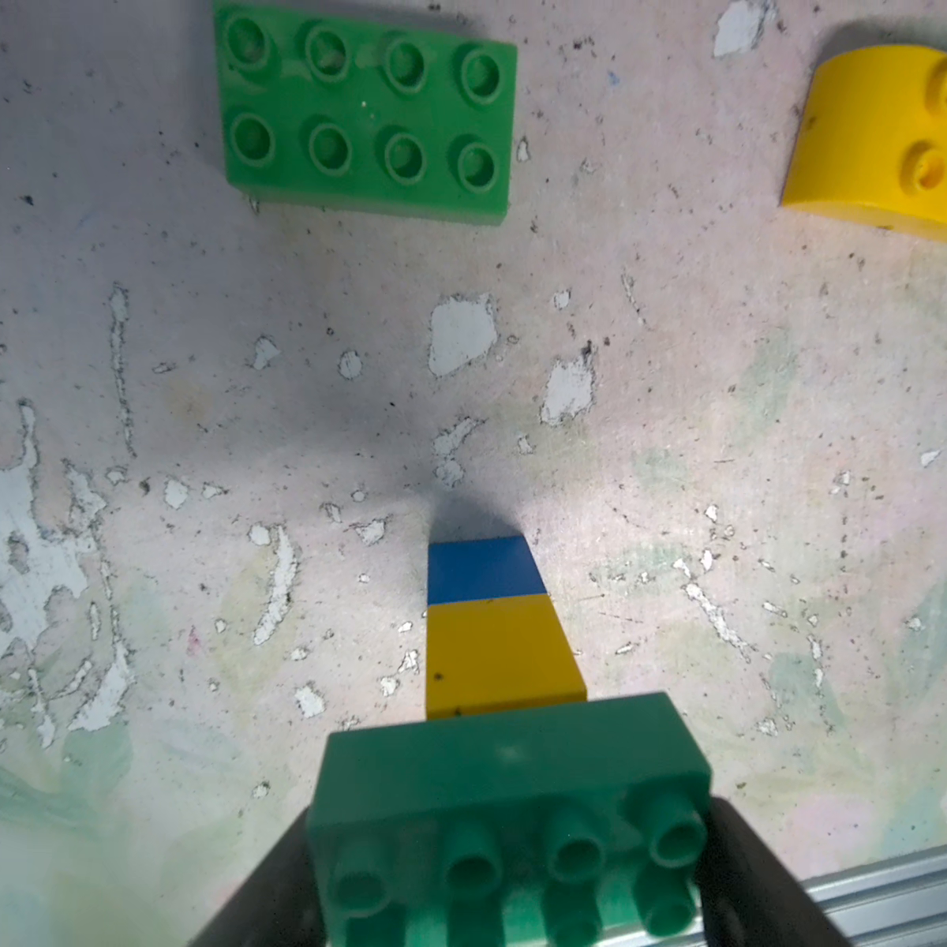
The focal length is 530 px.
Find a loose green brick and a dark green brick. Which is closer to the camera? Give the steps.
Loose green brick: pixel (364, 116), depth: about 11.6 cm
Dark green brick: pixel (514, 771), depth: about 8.0 cm
Comparison: 8.0 < 11.6
Closer: dark green brick
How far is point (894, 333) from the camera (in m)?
0.162
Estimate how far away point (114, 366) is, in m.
0.142
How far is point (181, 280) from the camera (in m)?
0.137
